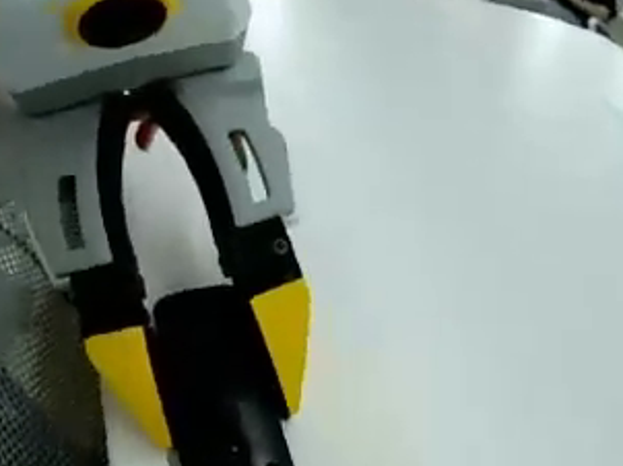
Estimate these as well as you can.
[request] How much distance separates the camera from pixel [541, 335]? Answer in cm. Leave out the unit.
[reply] 19.1
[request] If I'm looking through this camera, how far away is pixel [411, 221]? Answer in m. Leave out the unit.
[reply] 0.239
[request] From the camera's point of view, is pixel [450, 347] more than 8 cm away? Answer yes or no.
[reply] yes
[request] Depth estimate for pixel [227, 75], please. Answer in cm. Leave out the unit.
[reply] 14.2
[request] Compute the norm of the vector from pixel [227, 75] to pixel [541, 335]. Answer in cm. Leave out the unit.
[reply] 18.1
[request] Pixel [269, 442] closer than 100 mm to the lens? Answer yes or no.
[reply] no
